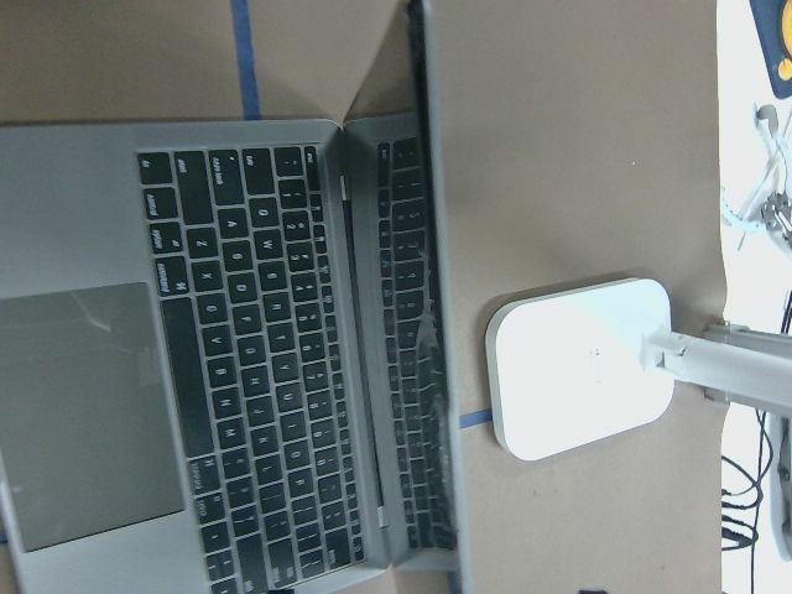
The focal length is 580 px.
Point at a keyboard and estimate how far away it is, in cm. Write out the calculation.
Location: (235, 213)
Endpoints: (173, 375), (340, 354)
Size in pixels = sqrt((340 - 173)^2 + (375 - 354)^2) = 168 px
Physical size ≈ 10.1 cm
Depth = focal length * physical size / size in pixels = 580 * 10.1 / 168 = 34.9 cm
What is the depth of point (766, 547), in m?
0.615
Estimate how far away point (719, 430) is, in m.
0.541
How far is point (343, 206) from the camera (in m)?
0.365
